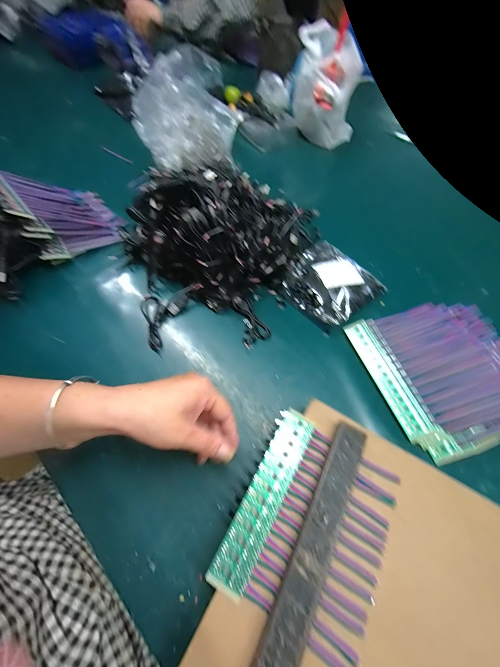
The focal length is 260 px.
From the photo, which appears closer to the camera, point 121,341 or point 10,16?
point 121,341

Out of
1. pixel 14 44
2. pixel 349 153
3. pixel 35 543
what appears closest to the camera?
pixel 35 543

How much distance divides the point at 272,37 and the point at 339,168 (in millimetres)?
340

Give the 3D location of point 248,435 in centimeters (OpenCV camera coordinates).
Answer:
(-0.2, 12.3, 31.3)

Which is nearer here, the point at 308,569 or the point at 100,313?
the point at 308,569

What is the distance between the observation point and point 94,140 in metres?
0.669

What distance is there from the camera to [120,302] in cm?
39.6

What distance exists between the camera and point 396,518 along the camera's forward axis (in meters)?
0.249

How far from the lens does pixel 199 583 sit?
9.60 inches

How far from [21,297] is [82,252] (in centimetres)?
11.4

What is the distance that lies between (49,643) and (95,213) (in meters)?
0.554

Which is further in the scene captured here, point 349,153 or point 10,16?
point 10,16

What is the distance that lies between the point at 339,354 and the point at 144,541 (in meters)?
0.312

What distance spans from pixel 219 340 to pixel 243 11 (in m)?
1.068

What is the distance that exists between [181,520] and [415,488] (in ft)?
0.791

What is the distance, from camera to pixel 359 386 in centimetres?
34.5

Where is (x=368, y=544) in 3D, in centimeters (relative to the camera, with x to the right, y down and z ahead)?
(10.8, 19.3, 23.7)

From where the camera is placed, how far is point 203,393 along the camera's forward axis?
246 millimetres

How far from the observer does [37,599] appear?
0.614ft

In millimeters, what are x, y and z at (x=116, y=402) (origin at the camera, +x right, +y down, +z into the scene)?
(-115, 59, 222)

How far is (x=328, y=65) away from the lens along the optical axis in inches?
21.26

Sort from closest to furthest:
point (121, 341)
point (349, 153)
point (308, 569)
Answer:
1. point (308, 569)
2. point (121, 341)
3. point (349, 153)

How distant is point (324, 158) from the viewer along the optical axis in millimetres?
678
